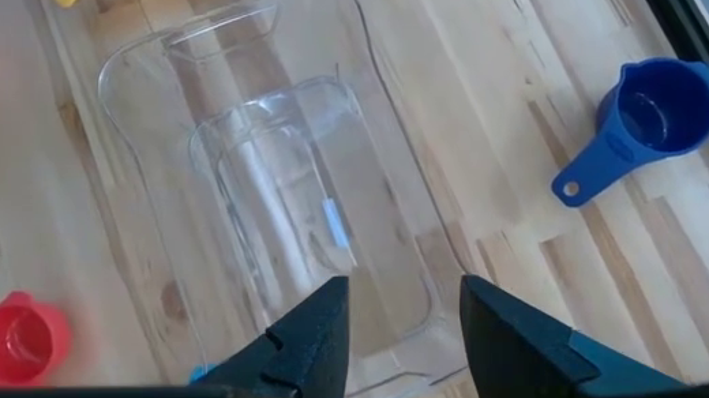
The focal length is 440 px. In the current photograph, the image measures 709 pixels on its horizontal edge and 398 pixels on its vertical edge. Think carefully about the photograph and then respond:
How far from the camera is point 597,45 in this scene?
0.383m

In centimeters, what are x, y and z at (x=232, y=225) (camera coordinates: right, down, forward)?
(-9.9, 2.2, 36.2)

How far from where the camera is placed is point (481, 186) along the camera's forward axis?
363mm

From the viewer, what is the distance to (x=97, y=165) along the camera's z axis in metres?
0.375

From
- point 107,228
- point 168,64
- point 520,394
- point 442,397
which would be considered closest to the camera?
point 520,394

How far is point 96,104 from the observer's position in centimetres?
38.5

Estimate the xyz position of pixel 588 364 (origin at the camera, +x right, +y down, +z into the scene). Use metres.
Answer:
(0.034, 0.024, 0.062)

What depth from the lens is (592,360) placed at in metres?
0.063

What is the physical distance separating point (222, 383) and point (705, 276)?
41.8 centimetres

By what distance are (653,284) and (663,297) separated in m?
0.013

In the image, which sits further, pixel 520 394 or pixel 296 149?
pixel 296 149

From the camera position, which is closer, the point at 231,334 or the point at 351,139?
the point at 231,334

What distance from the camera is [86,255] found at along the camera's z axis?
14.21 inches

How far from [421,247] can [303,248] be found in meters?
0.096

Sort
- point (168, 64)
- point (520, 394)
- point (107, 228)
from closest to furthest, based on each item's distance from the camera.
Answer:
point (520, 394)
point (107, 228)
point (168, 64)

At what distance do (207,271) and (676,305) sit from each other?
37.7 cm

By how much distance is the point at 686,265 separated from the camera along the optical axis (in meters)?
0.346

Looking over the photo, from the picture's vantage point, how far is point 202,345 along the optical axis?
34.5 centimetres

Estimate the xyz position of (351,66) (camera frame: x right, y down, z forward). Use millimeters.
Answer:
(-3, -114, 386)

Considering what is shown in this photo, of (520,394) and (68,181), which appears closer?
(520,394)

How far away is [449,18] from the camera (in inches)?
15.42

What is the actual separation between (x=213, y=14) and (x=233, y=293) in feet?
0.798

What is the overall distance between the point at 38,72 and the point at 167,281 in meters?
0.217
